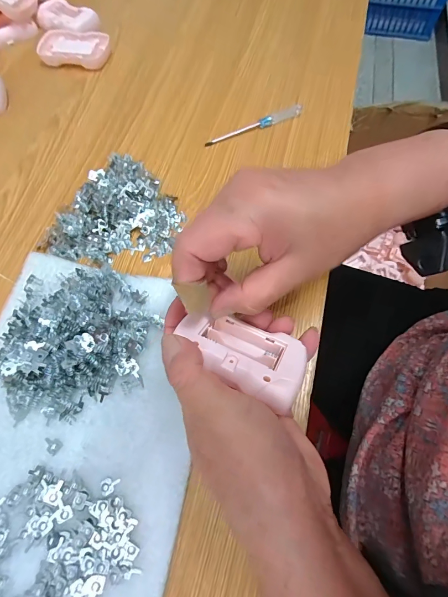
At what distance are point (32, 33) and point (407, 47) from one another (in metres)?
1.98

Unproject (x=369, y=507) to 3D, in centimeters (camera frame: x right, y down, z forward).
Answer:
(13.1, 18.7, 29.3)

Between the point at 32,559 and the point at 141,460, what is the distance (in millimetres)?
88

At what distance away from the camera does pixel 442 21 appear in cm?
175.3

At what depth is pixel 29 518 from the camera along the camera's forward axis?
0.726 feet

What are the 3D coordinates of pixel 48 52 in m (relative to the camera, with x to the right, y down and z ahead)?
(-0.223, -0.313, 0.416)

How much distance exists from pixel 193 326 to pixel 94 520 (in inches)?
5.76

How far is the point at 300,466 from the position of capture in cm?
15.5

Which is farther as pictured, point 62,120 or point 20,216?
point 62,120

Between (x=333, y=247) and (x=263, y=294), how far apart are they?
47mm

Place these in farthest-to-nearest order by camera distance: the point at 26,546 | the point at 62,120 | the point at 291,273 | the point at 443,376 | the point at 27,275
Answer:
the point at 62,120, the point at 27,275, the point at 443,376, the point at 26,546, the point at 291,273

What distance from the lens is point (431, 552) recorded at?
0.720 feet

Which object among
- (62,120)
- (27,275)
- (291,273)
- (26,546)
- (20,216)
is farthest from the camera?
(62,120)

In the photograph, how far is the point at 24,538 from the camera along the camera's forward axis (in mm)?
218

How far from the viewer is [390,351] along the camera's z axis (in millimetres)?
376

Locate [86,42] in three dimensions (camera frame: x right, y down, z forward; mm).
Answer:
(-178, -332, 424)

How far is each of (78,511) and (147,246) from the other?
21.7 cm

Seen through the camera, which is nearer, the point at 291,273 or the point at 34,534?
the point at 291,273

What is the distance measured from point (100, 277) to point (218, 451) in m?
0.19

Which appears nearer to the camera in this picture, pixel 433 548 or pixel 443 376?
pixel 433 548

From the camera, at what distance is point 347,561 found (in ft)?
0.54

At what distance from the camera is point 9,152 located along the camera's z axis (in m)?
0.37

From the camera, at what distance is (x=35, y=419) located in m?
0.25
